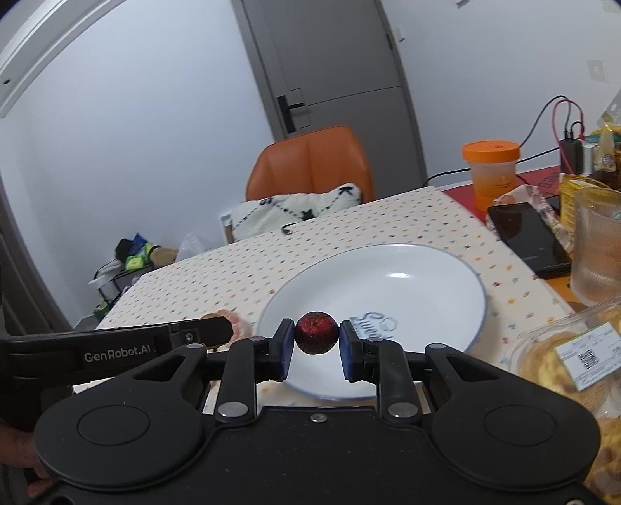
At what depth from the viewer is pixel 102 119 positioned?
1432 mm

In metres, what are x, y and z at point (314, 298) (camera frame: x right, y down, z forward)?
(-0.005, 0.046, 0.318)

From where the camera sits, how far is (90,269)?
190.2 cm

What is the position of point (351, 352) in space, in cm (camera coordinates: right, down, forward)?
(1.1, 3.4, 9.9)

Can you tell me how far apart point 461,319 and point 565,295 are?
136 millimetres

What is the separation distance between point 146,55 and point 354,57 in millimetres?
1353

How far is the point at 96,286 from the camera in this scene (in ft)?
5.55

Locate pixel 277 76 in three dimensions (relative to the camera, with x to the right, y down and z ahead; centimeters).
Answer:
(-24.6, -106.5, 147.0)

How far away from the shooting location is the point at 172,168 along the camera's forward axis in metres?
1.66

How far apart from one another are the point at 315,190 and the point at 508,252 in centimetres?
81.7

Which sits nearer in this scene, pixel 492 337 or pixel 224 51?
pixel 492 337

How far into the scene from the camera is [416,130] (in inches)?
64.86

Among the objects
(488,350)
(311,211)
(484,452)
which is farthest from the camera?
(311,211)

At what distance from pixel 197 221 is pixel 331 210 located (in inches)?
50.37

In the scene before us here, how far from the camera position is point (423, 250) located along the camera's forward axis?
0.984 feet

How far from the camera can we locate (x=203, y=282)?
1.582ft

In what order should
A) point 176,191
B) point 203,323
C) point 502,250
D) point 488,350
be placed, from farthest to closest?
point 176,191
point 502,250
point 488,350
point 203,323

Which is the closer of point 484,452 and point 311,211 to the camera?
point 484,452

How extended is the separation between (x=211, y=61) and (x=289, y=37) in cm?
49.8

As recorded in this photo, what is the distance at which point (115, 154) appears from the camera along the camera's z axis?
5.105 feet

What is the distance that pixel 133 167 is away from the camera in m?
1.62

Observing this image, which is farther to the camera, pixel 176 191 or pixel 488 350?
pixel 176 191

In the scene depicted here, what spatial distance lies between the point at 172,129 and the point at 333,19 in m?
1.22
